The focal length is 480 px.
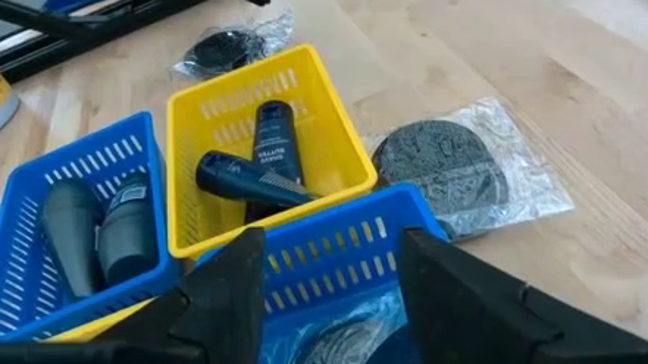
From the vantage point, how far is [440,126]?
1.043 ft

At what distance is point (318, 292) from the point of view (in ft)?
0.835

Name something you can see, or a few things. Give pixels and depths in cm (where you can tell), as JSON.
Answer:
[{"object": "yellow tray", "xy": [329, 131]}, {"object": "blue tray", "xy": [131, 148], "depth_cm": 34.2}]

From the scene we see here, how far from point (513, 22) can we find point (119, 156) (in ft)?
1.066

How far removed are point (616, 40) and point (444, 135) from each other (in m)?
0.148

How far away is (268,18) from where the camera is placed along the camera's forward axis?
50.3cm

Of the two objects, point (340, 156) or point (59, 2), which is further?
point (59, 2)

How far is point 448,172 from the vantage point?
28.9cm

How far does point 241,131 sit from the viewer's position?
1.176 feet

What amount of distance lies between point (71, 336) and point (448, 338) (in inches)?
7.82

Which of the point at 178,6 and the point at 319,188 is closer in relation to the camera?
the point at 319,188

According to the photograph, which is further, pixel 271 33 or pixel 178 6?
pixel 178 6

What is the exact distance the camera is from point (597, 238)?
0.250 meters

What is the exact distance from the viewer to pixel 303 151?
34.3 centimetres

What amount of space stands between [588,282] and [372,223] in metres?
0.105

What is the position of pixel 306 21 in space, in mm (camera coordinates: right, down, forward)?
(-19, -163, 477)

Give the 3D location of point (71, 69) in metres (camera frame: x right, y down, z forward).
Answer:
(-0.310, -0.137, 0.553)

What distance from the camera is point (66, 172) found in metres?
0.336
